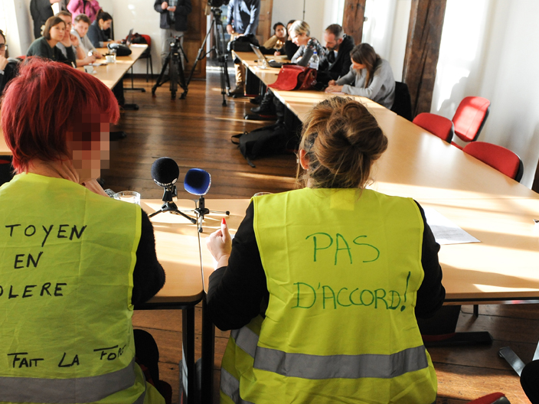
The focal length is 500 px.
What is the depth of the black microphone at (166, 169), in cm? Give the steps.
Edge pixels: (165, 156), (165, 186)
True size across the line of sight ~ 10.5 cm
Size in the image = 186 - 156 = 30 px
Depth = focal length * true size / size in the image = 500 * 10.5 / 30 = 175.0 cm
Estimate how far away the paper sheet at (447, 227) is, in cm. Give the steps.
Edge pixels: (423, 206), (475, 242)
True size across the line of sight ~ 23.6 cm
Size in the image = sqrt((475 - 423)**2 + (242 - 206)**2) = 63 px
Depth = focal length * true size / size in the image = 500 * 23.6 / 63 = 187.3 cm
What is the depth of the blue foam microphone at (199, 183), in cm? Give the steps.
Edge pixels: (197, 168), (197, 195)
True size across the line of sight ~ 9.7 cm
Size in the image = 195 - 168 = 27 px
Depth = focal length * true size / size in the image = 500 * 9.7 / 27 = 179.6 cm
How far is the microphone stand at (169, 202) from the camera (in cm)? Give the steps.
Edge pixels: (149, 218), (193, 218)
True size across the line of sight ~ 17.3 cm
Size in the image = 193 - 149 = 44 px
Depth = focal length * true size / size in the image = 500 * 17.3 / 44 = 196.6 cm
